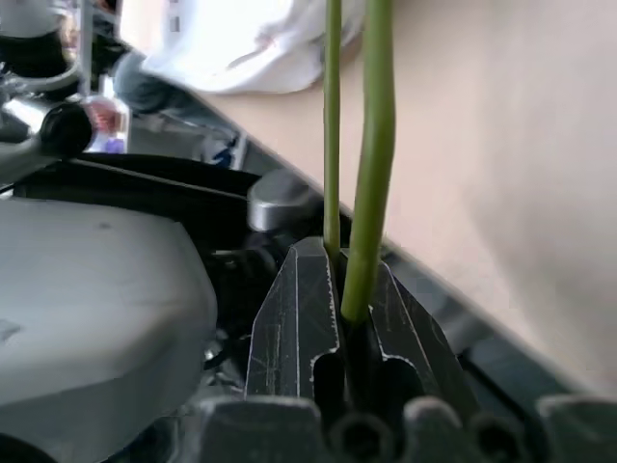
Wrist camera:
Seen from the camera, the point at <173, 265> lies at a depth of 29 centimetres.
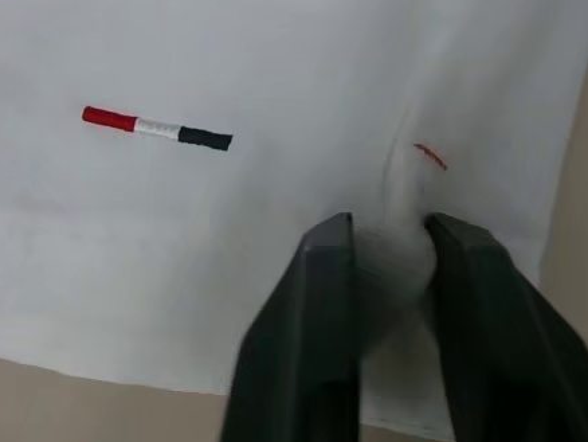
Seen from the camera, the point at <457, 413> lies at a depth of 8 centimetres.
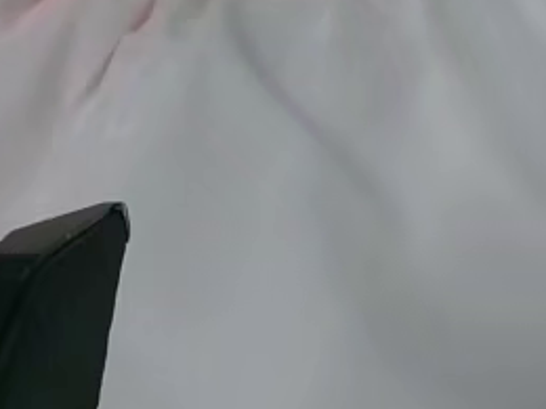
Seen from the camera, the point at <99, 349> lies at a depth of 9 centimetres.
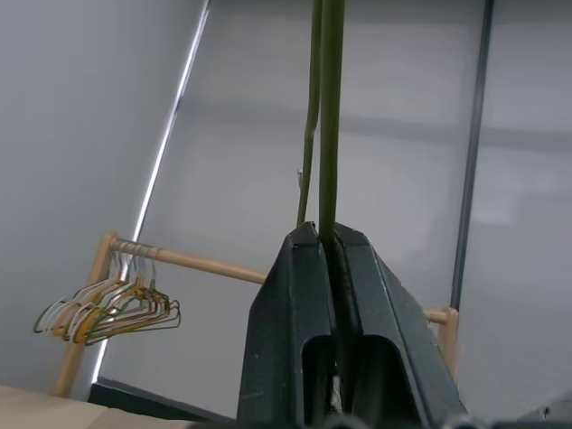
Seen from the camera, the point at <464, 163> lies at a depth of 114 centimetres.
